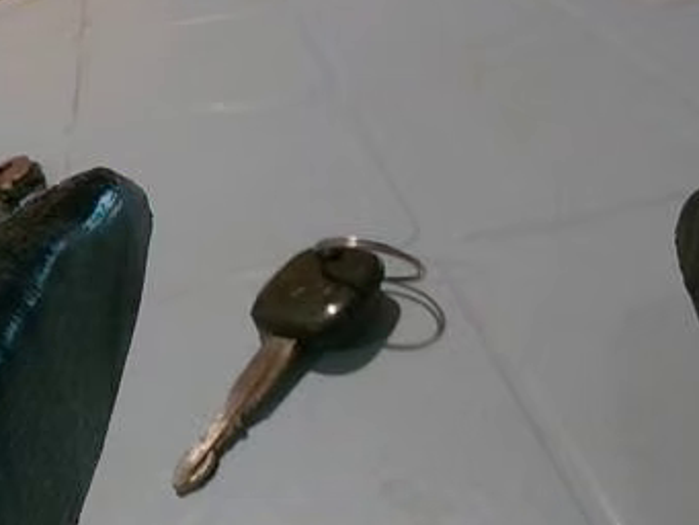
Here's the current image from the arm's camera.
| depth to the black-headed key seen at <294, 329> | 22.1 cm |
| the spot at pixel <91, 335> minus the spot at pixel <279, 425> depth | -12.5 cm |
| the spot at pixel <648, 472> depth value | 17.9 cm |
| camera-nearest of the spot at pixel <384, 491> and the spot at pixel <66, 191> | The spot at pixel <66, 191> |
